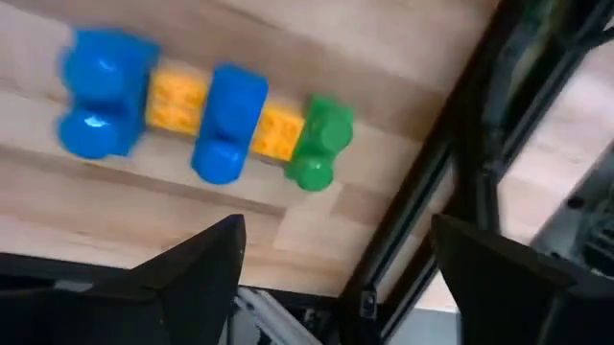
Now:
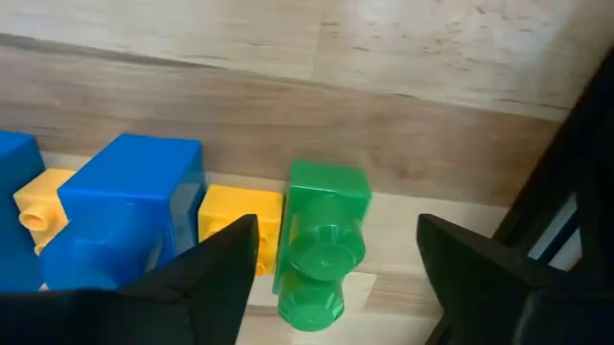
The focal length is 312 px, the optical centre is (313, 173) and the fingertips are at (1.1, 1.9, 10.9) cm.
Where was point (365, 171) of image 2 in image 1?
[348, 106]
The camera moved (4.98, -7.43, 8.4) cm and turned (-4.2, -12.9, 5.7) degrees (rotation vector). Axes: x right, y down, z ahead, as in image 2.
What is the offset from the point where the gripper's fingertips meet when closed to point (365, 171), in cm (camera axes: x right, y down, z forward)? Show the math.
Same point in image 1: (348, 106)
Lens distortion: small
With the camera's turn undone = (348, 106) rotated by (4.2, 12.9, -5.7) degrees = (415, 70)
Parallax in y = 70 - 171 = -101 px
Pixels from centre = 70 - 173 = -103 px
Depth = (focal length * move down - pixels from centre * move ahead) / parallax = (312 * (-7.43) - (-103) * 8.4) / (-101) = (-2318.16 - (-865.2)) / (-101) = -1452.96 / (-101) = 14.4 cm
Right of the camera = (x - centre x) * depth / focal length = (365 - 313) * 14.4 / 312 = 2.4 cm
Down from the camera = (y - centre y) * depth / focal length = (171 - 173) * 14.4 / 312 = -0.1 cm
From the fingertips = (right, down, depth) - fingertips = (2.4, -0.1, 14.4) - (1.1, 1.9, 10.9) = (1.3, -2.0, 3.5) cm
Between the fingers? no
